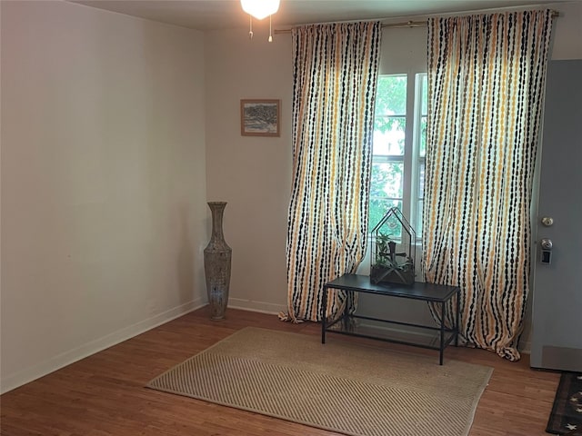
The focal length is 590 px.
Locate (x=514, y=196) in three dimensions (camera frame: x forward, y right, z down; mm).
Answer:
(4059, 1523, -146)

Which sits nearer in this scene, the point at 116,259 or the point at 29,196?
the point at 29,196

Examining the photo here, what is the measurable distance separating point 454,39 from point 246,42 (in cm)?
172

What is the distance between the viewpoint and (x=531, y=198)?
4.07 meters

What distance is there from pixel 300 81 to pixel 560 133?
1944 mm

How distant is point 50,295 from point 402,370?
7.63ft

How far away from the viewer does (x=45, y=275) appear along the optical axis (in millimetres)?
3752

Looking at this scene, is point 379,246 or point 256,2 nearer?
point 256,2

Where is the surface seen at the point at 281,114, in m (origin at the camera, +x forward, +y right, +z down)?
(4.88, -0.08, -0.85)

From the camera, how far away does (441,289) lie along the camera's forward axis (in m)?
4.17

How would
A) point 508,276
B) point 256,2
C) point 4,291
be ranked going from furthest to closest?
point 508,276
point 4,291
point 256,2

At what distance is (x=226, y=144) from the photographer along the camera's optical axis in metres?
5.14

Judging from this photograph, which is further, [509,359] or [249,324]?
[249,324]

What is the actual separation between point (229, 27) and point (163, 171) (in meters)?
1.31

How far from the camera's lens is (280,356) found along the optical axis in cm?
412

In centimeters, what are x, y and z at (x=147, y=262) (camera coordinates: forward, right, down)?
(468, -113, 35)

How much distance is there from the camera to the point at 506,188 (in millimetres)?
4078

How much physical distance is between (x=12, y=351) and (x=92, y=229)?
957mm

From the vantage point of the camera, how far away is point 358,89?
14.6ft

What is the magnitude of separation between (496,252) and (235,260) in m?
2.21

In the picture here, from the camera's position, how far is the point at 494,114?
160 inches

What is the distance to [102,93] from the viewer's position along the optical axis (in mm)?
4117

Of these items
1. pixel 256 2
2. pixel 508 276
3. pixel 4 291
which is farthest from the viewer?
pixel 508 276
